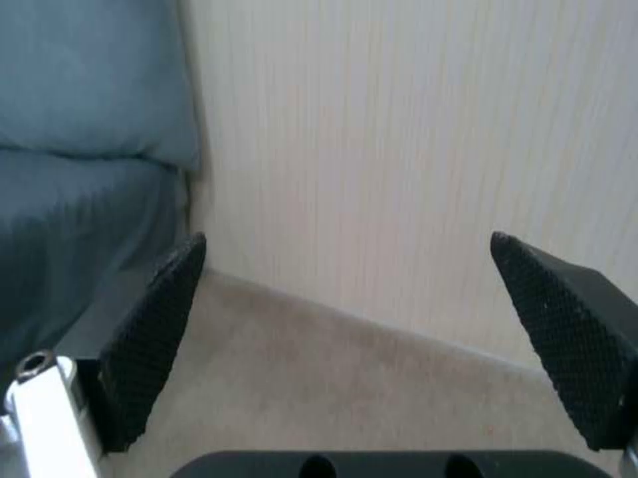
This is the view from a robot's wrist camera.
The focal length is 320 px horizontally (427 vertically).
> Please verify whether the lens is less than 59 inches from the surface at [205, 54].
Yes.
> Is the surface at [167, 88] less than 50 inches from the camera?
Yes.
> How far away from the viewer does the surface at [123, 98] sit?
Approx. 28.5 inches.
